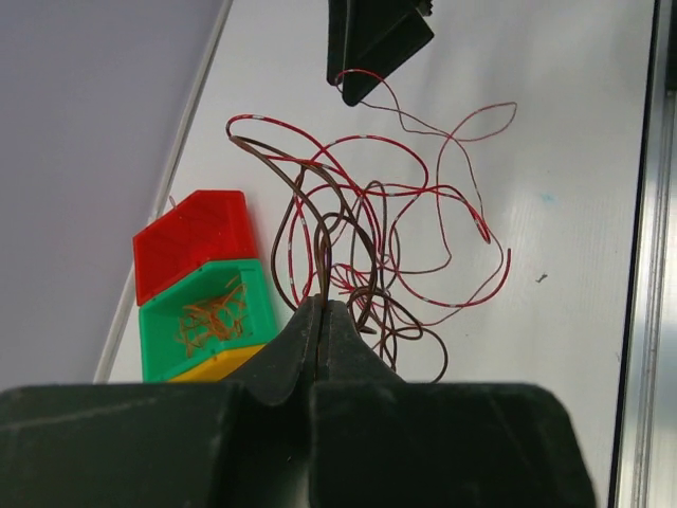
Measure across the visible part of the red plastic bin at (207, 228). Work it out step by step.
True size ≈ 18.3 cm
Opposite edges: (134, 261), (248, 215)
Apparent size = √((248 - 134)² + (261 - 215)²) = 123 px
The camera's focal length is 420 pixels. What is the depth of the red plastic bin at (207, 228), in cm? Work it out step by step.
Distance = focal length · true size / apparent size = 420 · 18.3 / 123 = 62.5 cm
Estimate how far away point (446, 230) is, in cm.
46.5
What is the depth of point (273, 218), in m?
0.601
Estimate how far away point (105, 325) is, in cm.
71.4
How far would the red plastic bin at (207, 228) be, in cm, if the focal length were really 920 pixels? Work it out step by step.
Distance = focal length · true size / apparent size = 920 · 18.3 / 123 = 136.9 cm
